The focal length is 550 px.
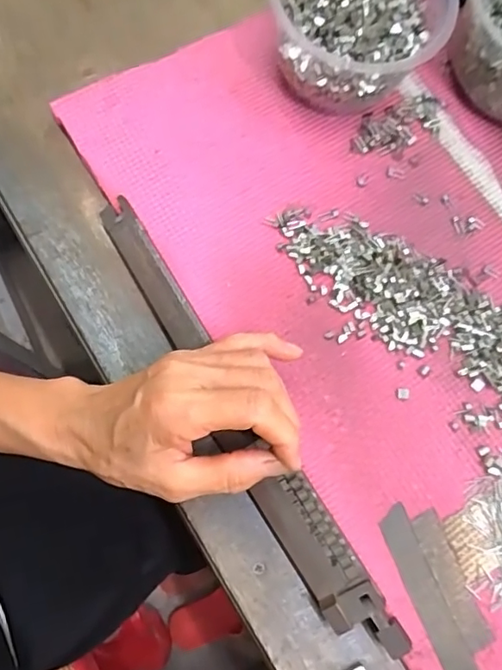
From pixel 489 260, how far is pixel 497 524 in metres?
0.17

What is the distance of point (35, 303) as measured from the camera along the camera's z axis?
1067mm

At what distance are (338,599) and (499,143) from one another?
330 millimetres

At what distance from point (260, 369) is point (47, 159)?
223mm

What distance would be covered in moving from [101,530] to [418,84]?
0.45 meters

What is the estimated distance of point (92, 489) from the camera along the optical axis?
50.4 cm

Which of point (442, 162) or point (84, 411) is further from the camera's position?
point (442, 162)

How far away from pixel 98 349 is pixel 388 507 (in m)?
0.20

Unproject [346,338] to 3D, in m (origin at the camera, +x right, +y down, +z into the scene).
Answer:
(0.059, 0.003, 0.354)

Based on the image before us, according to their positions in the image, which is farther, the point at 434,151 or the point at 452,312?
the point at 434,151

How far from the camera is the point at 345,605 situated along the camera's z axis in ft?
0.96

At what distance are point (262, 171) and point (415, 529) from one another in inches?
9.83

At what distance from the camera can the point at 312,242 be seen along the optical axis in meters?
0.37

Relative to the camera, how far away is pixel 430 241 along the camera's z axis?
0.39m

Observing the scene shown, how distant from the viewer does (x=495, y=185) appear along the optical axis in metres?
0.41

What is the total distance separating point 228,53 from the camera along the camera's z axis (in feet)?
1.36

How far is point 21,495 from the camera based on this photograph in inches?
19.13

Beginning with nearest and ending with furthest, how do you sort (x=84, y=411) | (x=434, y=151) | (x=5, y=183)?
(x=84, y=411) < (x=5, y=183) < (x=434, y=151)

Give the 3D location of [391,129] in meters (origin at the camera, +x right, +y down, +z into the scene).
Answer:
(0.095, -0.138, 0.408)

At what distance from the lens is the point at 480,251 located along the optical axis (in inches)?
15.22

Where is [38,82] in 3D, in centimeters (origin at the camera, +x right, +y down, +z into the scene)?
(-14.7, -17.0, 39.2)

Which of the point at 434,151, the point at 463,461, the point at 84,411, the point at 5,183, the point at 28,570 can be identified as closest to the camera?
the point at 84,411
